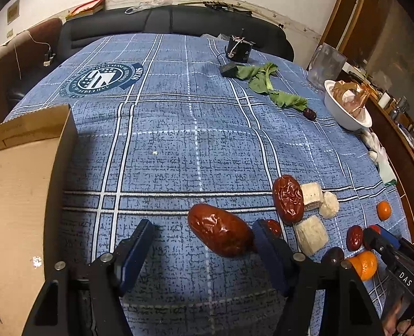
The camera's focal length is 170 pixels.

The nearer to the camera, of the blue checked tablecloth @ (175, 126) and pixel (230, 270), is pixel (230, 270).
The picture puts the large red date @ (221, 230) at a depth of 10.3 cm.
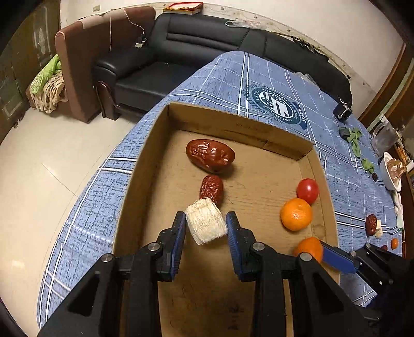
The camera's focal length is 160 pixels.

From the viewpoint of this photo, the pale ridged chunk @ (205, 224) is 10.6 cm away.
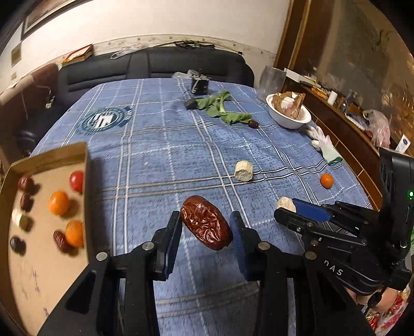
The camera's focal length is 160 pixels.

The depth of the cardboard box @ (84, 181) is 15.7 cm.
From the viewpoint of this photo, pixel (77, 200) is 16.9 cm away.
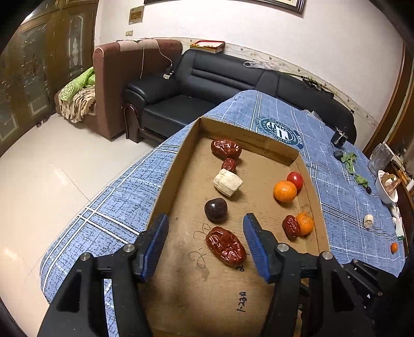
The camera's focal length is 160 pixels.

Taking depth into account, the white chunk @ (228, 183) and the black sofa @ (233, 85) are 130.3 cm apart.
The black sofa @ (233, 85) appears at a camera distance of 121.5 cm.
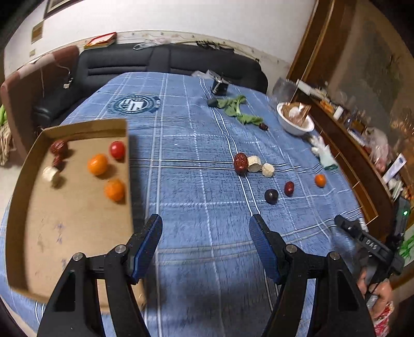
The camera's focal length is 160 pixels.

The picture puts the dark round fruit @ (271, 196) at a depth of 25.4 cm.
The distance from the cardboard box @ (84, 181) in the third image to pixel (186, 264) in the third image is 15.9 cm.
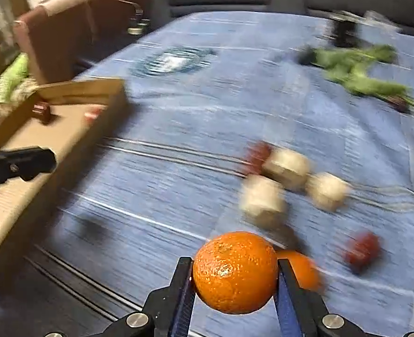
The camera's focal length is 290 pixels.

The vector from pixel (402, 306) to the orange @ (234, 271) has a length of 13.1 cm.
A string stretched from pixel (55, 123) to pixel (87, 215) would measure 21.4 cm.
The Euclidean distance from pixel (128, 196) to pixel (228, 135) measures 11.8 cm.
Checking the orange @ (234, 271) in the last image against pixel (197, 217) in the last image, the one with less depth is the orange @ (234, 271) in the last image.
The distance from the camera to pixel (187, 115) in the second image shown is 16.6 cm.
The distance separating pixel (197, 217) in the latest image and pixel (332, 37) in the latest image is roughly 41.3 cm.
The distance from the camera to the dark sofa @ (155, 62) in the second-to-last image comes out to 101.8 cm.
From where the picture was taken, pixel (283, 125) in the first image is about 22.0 cm away.
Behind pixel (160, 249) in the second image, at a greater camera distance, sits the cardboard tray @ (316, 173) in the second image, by 9.6 cm.
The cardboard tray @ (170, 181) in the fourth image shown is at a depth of 17.1 cm.
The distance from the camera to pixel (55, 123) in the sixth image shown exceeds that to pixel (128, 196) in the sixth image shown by 12.9 cm.
